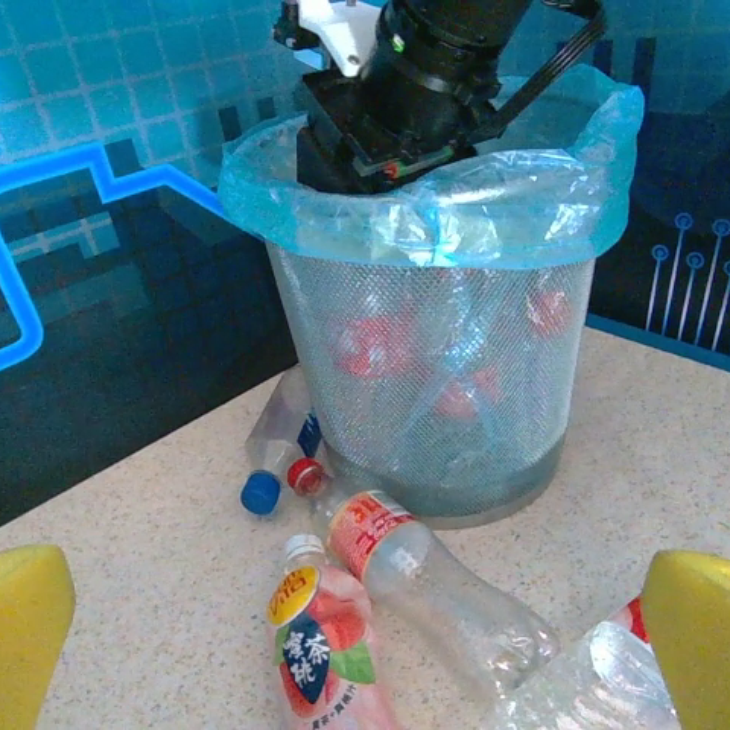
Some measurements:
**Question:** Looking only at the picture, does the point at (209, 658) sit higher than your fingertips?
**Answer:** no

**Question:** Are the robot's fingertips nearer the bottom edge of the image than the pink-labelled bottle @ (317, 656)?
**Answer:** no

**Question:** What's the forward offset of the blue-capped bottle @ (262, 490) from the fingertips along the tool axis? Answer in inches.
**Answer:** approx. 13in

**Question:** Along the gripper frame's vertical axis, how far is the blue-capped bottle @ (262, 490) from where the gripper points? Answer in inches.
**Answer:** down by 9in

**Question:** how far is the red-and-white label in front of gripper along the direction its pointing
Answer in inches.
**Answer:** approx. 10in

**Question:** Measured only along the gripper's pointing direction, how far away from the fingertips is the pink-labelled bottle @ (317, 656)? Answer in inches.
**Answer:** approx. 6in

